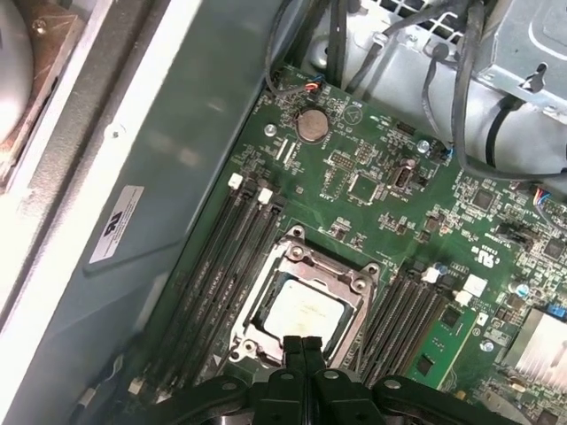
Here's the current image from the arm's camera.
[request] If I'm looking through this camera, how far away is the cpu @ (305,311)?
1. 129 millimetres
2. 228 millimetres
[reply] 2
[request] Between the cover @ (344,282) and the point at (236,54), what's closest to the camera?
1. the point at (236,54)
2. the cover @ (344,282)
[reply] 1
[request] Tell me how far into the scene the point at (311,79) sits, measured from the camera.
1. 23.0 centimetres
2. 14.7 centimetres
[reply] 1
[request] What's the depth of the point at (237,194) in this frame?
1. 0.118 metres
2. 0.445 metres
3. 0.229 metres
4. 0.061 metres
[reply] 3
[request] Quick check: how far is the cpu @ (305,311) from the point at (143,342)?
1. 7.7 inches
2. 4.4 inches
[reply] 2
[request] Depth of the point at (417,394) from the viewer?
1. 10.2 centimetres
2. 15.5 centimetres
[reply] 1
